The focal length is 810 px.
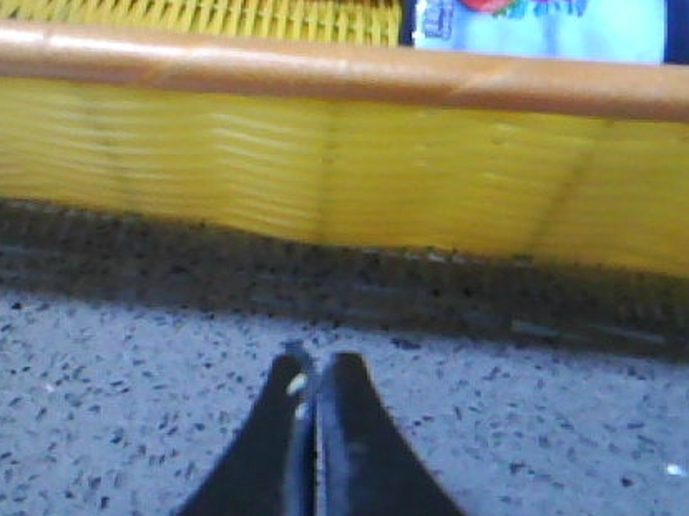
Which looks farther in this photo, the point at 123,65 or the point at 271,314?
the point at 271,314

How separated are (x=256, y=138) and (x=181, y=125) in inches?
0.52

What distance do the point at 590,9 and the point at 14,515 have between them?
0.17 m

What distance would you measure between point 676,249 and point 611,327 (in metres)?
0.03

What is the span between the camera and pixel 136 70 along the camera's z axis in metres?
0.13

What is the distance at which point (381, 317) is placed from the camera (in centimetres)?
18.5

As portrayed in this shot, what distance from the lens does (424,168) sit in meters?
0.15

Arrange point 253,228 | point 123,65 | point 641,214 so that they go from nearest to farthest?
point 123,65 < point 641,214 < point 253,228

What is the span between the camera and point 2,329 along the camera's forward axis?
0.18m

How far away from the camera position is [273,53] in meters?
0.13

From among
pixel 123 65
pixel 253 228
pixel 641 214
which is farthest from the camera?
pixel 253 228

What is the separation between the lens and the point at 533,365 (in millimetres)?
178

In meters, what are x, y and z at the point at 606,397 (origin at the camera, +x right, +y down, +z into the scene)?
(0.054, 0.028, 0.173)

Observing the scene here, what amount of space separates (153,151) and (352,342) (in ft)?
0.20

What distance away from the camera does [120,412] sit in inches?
6.38

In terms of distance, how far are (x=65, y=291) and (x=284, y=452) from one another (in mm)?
113

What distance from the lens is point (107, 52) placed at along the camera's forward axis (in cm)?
12.5

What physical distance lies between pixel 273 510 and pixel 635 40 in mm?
163

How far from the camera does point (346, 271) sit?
0.20m

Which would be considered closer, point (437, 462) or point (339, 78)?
point (339, 78)

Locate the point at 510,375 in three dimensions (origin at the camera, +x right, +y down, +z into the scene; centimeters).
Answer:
(3.5, 2.5, 17.5)

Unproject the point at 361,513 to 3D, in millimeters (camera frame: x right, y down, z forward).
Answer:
(1, 23, 77)

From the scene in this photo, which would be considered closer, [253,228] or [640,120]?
[640,120]
